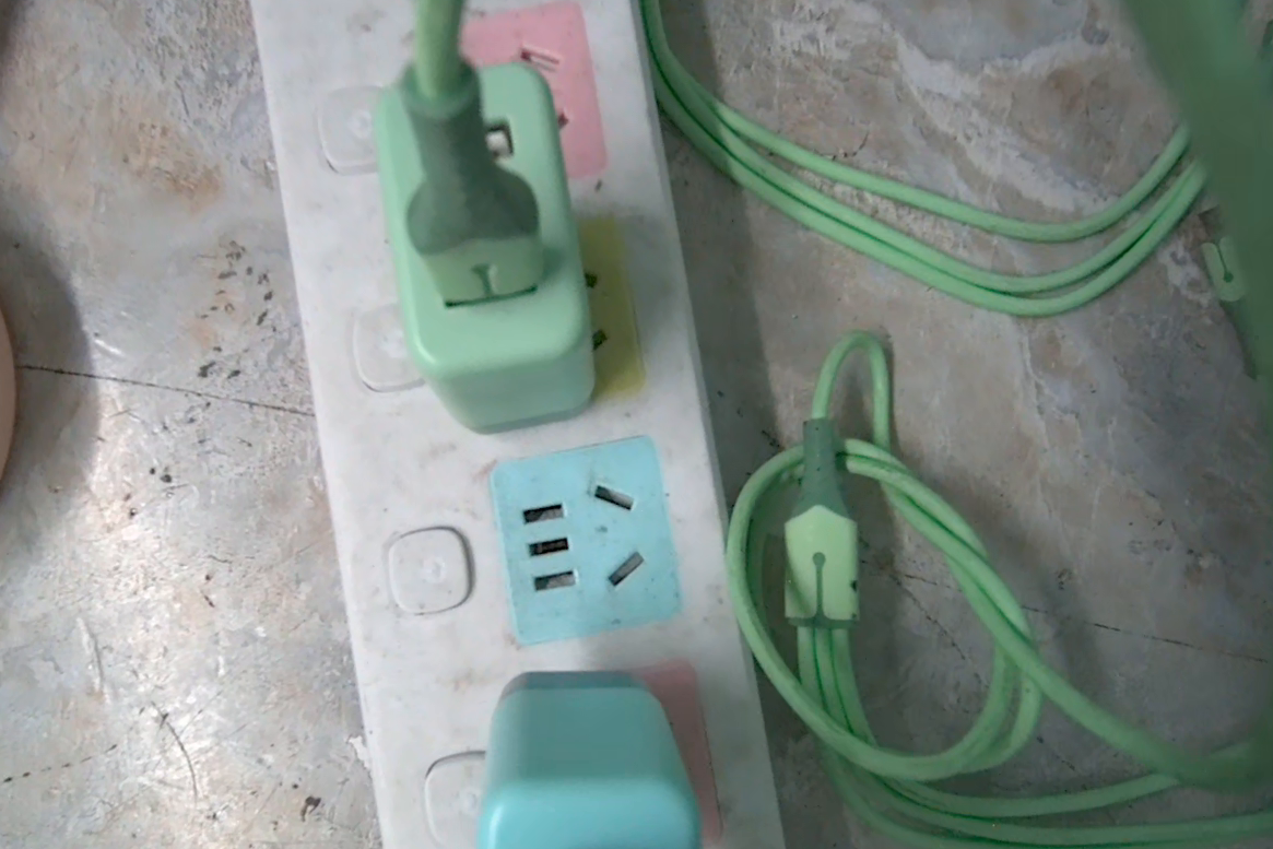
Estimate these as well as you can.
If this photo were rotated 180 degrees, which would then sit nearer the top edge, the bare blue socket or the teal plug?
the teal plug
To make 'the teal plug is ___ the camera than the bare blue socket' false, which would you put in the blank, closer to or farther from?
farther from
If you ran a tape measure from the lens to each object, which of the bare blue socket or the teal plug would give the smaller reading?
the teal plug
